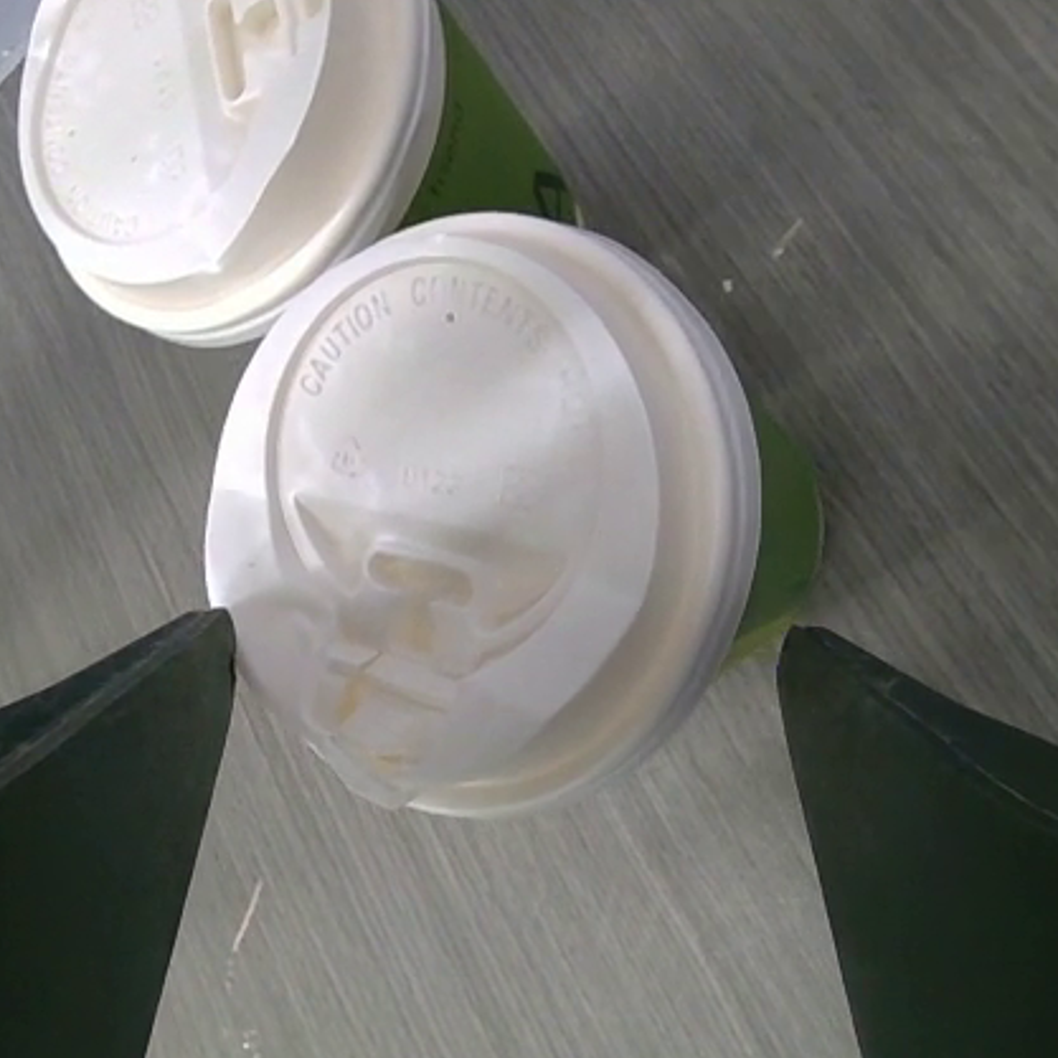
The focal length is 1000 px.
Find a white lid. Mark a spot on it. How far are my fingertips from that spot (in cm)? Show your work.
Where the fingertips would meet: at (502, 649), depth ≈ 14.9 cm
White lid: at (435, 511), depth ≈ 13.2 cm
Ahead = object depth - fingertip depth = 13.2 - 14.9 = -1.7 cm
Right of the fingertips ≈ -0.9 cm
Down from the fingertips ≈ -2.0 cm
Total distance = √(ahead² + right² + down²) = √((-1.7)² + (-0.9)² + (-2.0)²) = 2.8 cm
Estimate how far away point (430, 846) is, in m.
0.271
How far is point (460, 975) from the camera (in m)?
0.264
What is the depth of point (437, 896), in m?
0.269
